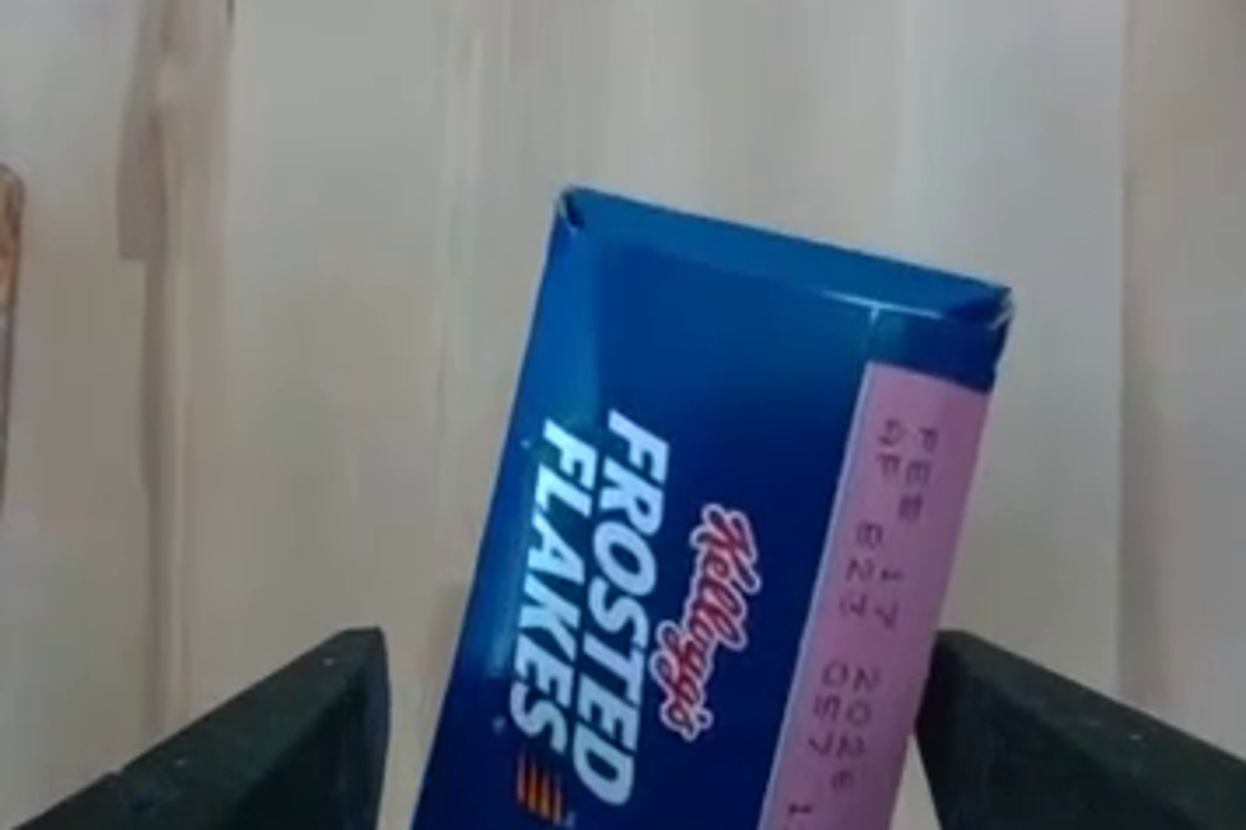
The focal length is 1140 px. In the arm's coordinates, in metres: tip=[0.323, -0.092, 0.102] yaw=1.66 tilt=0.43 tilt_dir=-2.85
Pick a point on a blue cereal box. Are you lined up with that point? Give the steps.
Blue cereal box: pixel (757, 383)
Where the gripper would land: (657, 678)
Offset right in the picture ~ 0.008 m
Offset up in the picture ~ 0.025 m
Picture right, in the arm's axes = (cos(yaw), sin(yaw)) = (cos(1.66), sin(1.66)) = (-0.089, 0.996)
Picture up, in the arm's axes = (-sin(yaw), cos(yaw)) = (-0.996, -0.089)
Move = offset right * picture right + offset up * picture up = 0.008 * (-0.089, 0.996) + 0.025 * (-0.996, -0.089) = (-0.026, 0.006) m
Target = tip + move = (0.323, -0.092) + (-0.026, 0.006) = (0.297, -0.086) m
Length of the move = sqrt((-0.026)**2 + 0.006**2) = 0.027 m
Lined up (within 0.02 m)? 0.027 >= 0.02, so no
